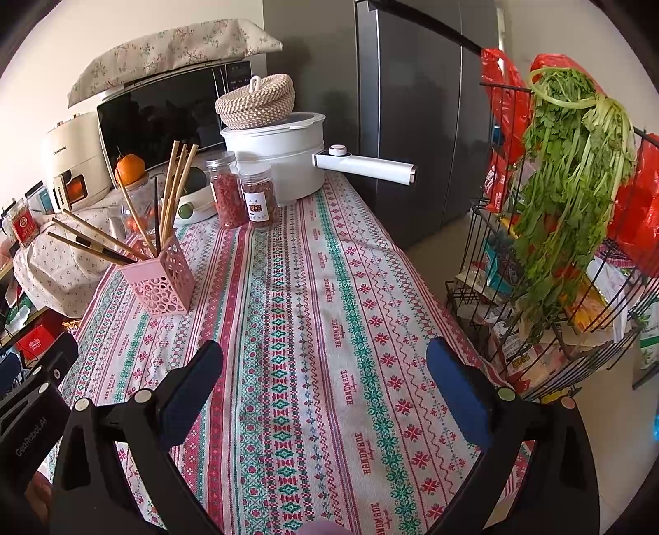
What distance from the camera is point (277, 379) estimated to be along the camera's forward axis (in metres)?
0.24

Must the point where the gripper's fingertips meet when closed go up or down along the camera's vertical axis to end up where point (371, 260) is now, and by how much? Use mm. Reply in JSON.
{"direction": "up", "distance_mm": 54}

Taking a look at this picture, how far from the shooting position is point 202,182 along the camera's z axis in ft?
1.64

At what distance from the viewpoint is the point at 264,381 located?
0.24 meters

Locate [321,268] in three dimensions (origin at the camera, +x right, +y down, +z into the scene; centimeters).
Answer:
(-0.6, -0.6, 38.1)

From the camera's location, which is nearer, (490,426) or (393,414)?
(490,426)

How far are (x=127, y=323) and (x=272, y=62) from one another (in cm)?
98.4

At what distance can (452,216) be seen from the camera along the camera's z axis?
99.5 cm

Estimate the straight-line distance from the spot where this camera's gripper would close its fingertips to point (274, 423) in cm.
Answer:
14.1

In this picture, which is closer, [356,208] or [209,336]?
[209,336]

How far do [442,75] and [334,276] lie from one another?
70.7cm

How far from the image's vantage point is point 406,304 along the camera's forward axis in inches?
12.16

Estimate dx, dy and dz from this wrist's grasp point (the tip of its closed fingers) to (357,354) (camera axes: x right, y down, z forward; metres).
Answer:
(0.034, 0.053, 0.134)

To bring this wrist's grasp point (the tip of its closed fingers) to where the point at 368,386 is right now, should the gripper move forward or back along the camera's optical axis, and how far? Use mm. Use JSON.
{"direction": "forward", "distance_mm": 102}

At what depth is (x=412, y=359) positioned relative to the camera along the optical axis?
0.818 ft

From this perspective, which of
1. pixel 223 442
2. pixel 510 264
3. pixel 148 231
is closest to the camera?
pixel 223 442

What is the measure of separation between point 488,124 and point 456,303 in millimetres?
952

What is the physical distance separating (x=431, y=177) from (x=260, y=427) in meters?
0.83

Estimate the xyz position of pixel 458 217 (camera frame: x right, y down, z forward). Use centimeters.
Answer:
(61.3, -24.9, 103.7)

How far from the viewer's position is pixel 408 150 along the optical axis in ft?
2.03

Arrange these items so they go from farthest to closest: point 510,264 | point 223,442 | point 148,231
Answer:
point 148,231 → point 510,264 → point 223,442

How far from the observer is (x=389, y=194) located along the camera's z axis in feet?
2.19

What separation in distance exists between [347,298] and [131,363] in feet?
1.03

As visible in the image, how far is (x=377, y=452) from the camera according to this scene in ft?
0.58

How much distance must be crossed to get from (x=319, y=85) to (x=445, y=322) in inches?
27.90

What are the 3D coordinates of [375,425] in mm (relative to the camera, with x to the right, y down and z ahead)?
(46, 140, 199)

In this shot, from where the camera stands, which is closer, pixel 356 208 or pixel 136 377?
pixel 136 377
